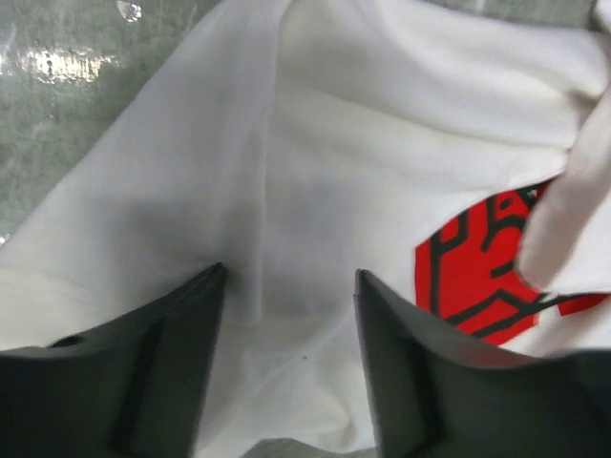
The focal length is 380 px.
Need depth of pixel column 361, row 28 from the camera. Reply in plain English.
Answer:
It's 6 inches away.
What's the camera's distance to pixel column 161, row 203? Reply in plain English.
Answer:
I'd estimate 5 inches.
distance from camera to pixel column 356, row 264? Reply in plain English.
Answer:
It's 7 inches away.
